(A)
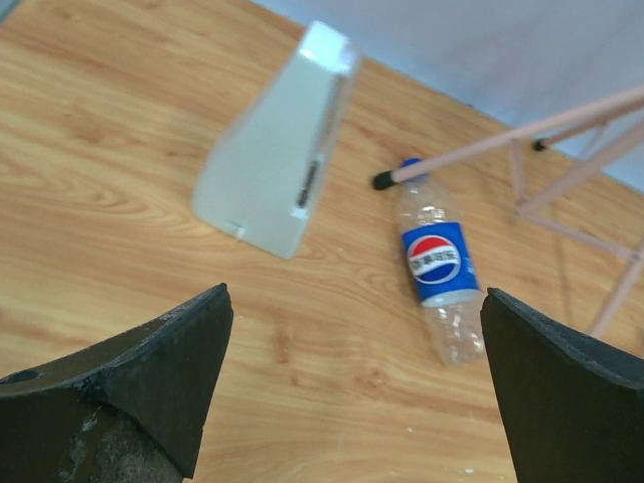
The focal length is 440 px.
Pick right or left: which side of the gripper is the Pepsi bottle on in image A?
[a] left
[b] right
b
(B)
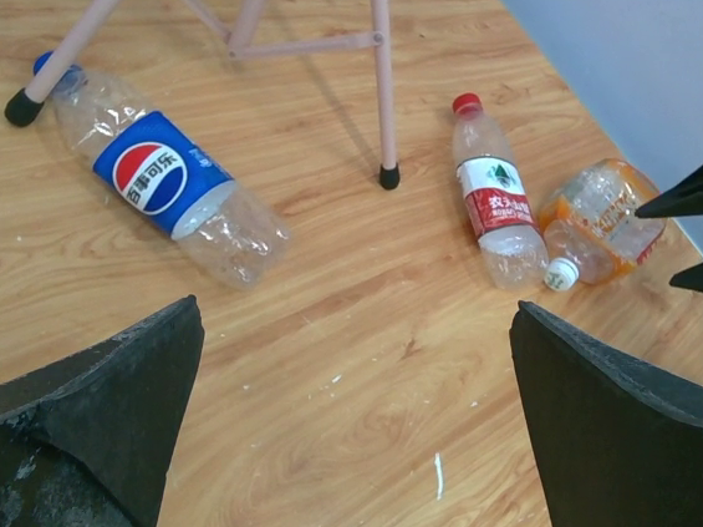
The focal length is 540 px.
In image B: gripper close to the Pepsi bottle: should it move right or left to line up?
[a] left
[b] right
a
